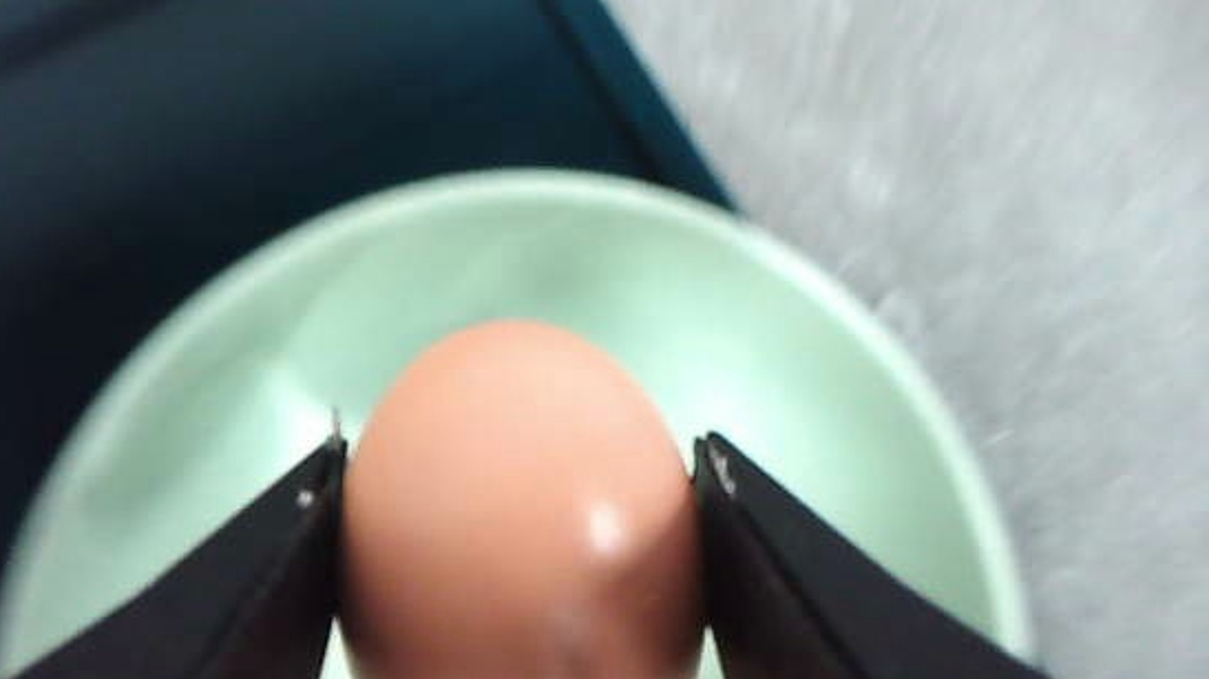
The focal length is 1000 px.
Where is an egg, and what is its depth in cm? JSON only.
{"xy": [524, 576], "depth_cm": 9.5}
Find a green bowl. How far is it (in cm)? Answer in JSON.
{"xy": [750, 348], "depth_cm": 16.4}
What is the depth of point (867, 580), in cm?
9.1
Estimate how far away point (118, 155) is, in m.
0.190
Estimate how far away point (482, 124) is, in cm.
20.3
